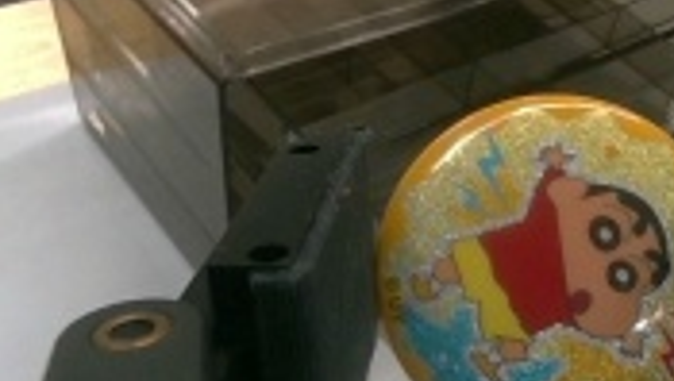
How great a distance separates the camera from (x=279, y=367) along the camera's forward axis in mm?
81

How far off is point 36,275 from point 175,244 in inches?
1.82

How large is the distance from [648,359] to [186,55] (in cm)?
17.4

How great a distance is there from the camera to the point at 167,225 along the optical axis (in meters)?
0.317

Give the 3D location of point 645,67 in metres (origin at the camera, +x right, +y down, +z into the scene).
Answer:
(0.119, -0.048, 0.315)

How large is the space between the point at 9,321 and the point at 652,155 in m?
0.252

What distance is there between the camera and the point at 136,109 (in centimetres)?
29.4

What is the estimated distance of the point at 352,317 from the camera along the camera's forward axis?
3.70 inches

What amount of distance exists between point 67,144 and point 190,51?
0.146 m

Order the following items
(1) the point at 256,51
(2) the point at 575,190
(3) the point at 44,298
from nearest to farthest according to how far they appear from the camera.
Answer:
1. (2) the point at 575,190
2. (1) the point at 256,51
3. (3) the point at 44,298

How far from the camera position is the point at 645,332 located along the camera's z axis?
0.289 feet

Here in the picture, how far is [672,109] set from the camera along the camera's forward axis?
0.303 metres

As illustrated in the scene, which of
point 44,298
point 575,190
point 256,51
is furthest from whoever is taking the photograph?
point 44,298

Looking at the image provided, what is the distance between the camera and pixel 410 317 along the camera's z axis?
0.095 metres

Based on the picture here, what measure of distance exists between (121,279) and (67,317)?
0.022 metres

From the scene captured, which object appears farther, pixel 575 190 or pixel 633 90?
pixel 633 90

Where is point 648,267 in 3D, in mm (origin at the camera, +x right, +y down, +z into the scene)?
(35, 8, 89)

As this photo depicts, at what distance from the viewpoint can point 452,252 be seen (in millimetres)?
93

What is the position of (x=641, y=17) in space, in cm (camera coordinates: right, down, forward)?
(11.8, -6.8, 31.5)

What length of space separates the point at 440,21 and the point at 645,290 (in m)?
0.183

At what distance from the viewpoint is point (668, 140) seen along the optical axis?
0.298 feet

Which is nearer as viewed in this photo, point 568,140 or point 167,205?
point 568,140

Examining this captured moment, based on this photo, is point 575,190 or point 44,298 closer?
point 575,190
